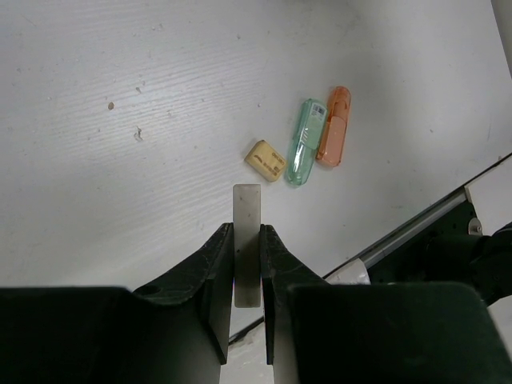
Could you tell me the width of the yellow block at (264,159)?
0.03 meters.
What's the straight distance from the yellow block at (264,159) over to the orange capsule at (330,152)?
0.07 meters.
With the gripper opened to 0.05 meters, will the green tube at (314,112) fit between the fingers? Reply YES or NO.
YES.
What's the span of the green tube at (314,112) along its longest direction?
0.08 meters.
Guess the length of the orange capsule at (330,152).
0.09 meters.
